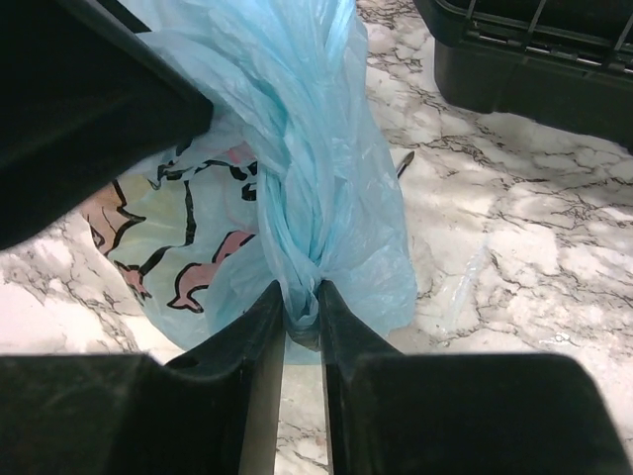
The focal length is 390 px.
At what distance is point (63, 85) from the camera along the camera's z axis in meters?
0.084

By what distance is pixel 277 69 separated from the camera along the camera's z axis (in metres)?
0.118

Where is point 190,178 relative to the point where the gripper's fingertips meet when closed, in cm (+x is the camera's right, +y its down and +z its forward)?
(-5.7, -4.9, 4.0)

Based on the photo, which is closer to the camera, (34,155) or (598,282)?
(34,155)

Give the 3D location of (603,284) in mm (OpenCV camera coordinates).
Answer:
(170, 27, 229)

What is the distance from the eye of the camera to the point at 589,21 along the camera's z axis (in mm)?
144

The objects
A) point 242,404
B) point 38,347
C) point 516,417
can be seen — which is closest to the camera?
point 516,417

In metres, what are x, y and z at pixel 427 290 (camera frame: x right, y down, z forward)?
(0.070, 0.033, 0.250)

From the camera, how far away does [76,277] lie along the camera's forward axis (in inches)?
12.17

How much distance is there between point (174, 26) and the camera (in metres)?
0.121

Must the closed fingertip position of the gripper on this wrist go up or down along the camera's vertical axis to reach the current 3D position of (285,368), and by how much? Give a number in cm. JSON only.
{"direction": "down", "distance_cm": 6.7}

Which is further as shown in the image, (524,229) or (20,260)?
(20,260)

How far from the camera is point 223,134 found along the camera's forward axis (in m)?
0.147

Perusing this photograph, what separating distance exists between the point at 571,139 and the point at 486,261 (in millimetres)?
97

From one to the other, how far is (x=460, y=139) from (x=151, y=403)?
263mm

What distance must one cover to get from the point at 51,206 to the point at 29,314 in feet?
0.938

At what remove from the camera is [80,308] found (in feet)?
0.997

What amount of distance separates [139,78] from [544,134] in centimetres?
24.8

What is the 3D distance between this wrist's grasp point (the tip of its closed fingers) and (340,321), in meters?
0.049

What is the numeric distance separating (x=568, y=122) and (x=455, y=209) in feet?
0.280

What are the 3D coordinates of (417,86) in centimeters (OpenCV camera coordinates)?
(7.0, -10.9, 27.5)

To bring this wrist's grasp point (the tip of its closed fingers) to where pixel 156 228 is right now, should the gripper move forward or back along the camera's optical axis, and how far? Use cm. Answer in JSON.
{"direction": "forward", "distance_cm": 6.5}

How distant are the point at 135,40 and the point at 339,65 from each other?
74 millimetres

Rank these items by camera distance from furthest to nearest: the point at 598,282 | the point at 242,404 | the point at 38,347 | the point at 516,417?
1. the point at 38,347
2. the point at 598,282
3. the point at 242,404
4. the point at 516,417

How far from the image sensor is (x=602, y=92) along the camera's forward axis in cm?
18.6

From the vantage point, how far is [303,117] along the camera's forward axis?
4.98 inches

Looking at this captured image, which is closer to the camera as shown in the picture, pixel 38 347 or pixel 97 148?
pixel 97 148
